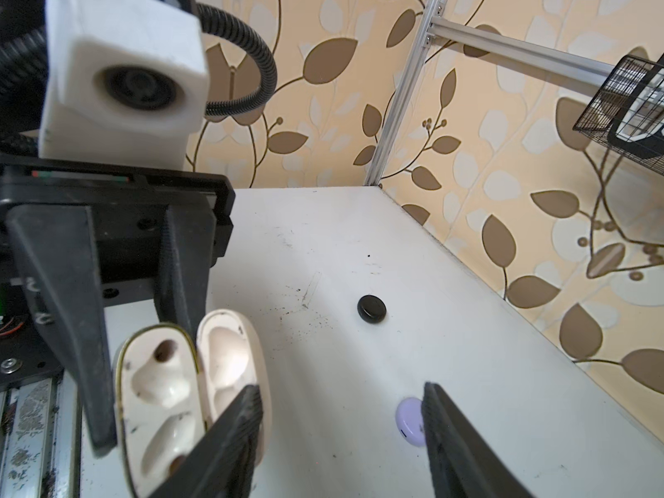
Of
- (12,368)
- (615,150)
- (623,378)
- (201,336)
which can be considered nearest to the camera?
(201,336)

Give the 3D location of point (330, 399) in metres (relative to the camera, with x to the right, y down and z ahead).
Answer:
(-0.001, 0.174, 0.351)

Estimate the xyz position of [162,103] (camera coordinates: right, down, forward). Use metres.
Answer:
(-0.053, -0.043, 0.089)

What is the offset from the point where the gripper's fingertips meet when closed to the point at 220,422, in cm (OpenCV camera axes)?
(-3.3, -0.3, -1.6)

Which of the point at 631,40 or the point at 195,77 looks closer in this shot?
the point at 195,77

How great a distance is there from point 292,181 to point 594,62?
26.44 inches

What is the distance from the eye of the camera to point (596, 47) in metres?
0.463

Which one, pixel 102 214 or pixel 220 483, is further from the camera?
pixel 102 214

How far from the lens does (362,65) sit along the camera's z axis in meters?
0.697

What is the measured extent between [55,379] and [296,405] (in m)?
0.246

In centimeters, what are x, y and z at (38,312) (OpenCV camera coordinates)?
(-12.0, 2.4, 12.0)

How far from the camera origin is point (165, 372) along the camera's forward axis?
97 millimetres

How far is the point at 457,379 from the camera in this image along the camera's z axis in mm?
423

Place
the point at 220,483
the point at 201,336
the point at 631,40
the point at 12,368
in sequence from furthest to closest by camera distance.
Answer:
the point at 631,40
the point at 12,368
the point at 201,336
the point at 220,483

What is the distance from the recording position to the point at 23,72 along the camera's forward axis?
0.105 m

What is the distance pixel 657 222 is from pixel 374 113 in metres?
0.641

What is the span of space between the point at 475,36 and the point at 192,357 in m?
0.798

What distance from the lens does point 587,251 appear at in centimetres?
51.0

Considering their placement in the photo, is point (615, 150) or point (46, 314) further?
point (615, 150)

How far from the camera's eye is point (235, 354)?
0.335 ft

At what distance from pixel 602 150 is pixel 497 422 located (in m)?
0.472

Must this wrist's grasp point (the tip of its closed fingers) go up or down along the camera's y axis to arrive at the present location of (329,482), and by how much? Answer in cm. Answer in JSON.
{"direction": "down", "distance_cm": 17.3}

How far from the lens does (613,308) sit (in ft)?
1.609

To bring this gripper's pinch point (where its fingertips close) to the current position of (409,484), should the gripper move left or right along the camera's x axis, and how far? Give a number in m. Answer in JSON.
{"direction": "right", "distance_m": 0.082}

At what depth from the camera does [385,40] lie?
2.243ft

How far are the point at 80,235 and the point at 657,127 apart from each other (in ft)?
1.812

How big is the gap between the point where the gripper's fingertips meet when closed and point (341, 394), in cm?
29.1
